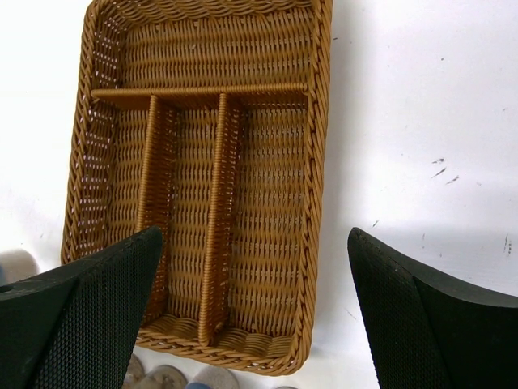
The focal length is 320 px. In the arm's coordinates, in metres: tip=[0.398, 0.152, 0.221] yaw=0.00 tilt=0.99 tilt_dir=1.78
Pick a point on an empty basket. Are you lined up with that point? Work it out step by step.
Empty basket: pixel (202, 186)
Spot straight below the gripper: (310, 227)
Gap right in the picture ≈ -0.136 m
Gap up in the picture ≈ 0.044 m
Picture right, in the arm's axes = (cos(yaw), sin(yaw)) = (cos(0.00), sin(0.00)) = (1.000, 0.000)
Picture up, in the arm's axes = (-sin(yaw), cos(yaw)) = (0.000, 1.000)
Move = gap right * picture right + gap up * picture up = -0.136 * (1.000, 0.000) + 0.044 * (0.000, 1.000) = (-0.136, 0.044) m
New position = tip + move = (0.398, 0.152) + (-0.136, 0.044) = (0.262, 0.196) m
Distance to move = sqrt((-0.136)^2 + 0.044^2) = 0.143 m
Lined up (within 0.02 m)? 0.143 >= 0.02, so no
